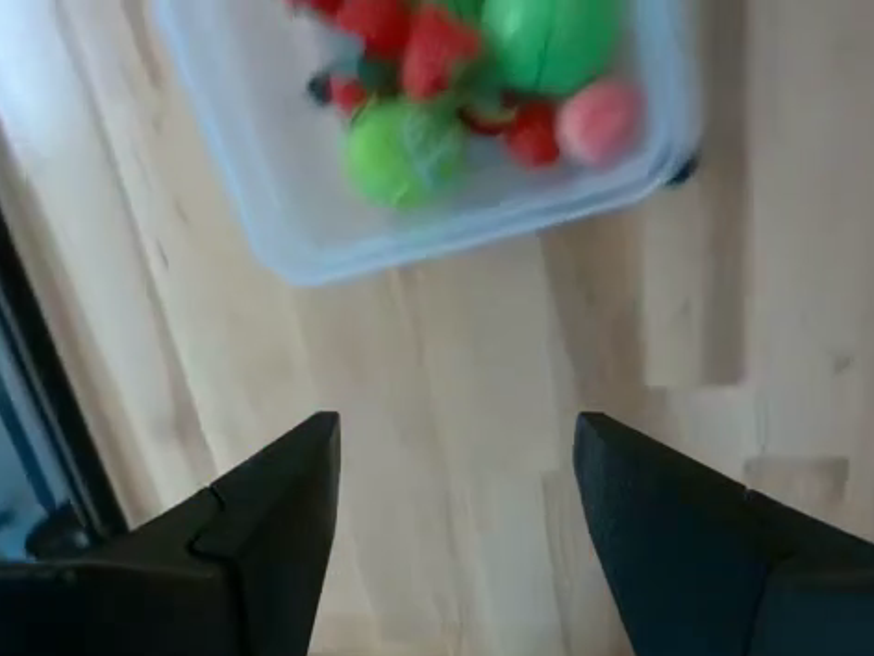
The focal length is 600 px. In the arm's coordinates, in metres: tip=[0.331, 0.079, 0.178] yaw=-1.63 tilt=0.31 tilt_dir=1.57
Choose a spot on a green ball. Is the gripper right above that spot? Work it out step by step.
Green ball: at (404, 141)
Where the gripper would land: (564, 239)
Offset right in the picture ≈ -0.065 m
Offset up in the picture ≈ 0.044 m
Picture right, in the arm's axes = (cos(yaw), sin(yaw)) = (cos(-1.63), sin(-1.63)) = (-0.059, -0.998)
Picture up, in the arm's axes = (-sin(yaw), cos(yaw)) = (0.998, -0.059)
Move = offset right × picture right + offset up × picture up = -0.065 × (-0.059, -0.998) + 0.044 × (0.998, -0.059) = (0.048, 0.062) m
Target = tip + move = (0.331, 0.079) + (0.048, 0.062) = (0.379, 0.141) m
Distance to move = √(0.048² + 0.062²) = 0.078 m
Lined up (within 0.02 m)? 0.078 ≥ 0.02, so no
